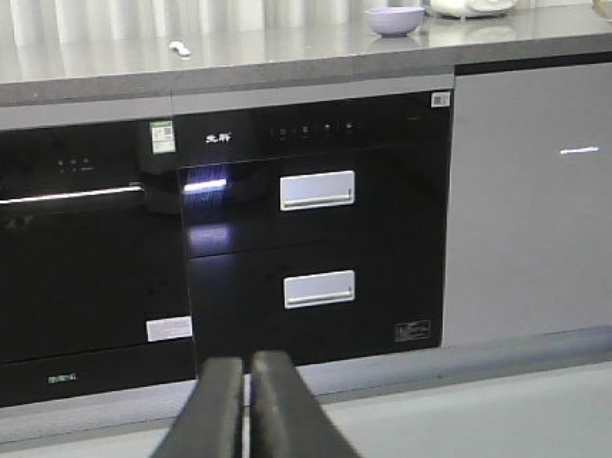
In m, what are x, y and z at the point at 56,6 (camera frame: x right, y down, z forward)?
(-0.662, -0.592, 1.829)

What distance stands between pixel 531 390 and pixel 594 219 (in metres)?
0.43

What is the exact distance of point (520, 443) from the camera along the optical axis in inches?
62.53

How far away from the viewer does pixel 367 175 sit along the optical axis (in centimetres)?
154.1

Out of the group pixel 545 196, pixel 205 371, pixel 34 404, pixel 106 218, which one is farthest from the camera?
pixel 545 196

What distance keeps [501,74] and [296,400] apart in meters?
1.52

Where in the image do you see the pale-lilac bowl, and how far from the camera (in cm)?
(394, 20), 160.6 cm

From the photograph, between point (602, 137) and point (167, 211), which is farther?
point (602, 137)

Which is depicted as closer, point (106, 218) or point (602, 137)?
point (106, 218)

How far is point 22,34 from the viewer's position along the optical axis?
1.85 meters

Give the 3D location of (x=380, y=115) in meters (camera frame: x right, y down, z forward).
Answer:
(0.155, -0.237, 1.498)

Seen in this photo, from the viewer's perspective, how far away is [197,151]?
1.43 meters

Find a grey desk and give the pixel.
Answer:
(16,63)

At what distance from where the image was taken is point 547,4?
7.090ft

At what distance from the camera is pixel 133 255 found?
4.817ft

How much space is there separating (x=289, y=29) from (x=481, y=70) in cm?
61.9

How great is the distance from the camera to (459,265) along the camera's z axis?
5.519ft

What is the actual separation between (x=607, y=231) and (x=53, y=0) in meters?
1.51

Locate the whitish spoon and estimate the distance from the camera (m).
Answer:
(180, 49), 1.571 m

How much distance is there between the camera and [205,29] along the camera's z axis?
1943mm
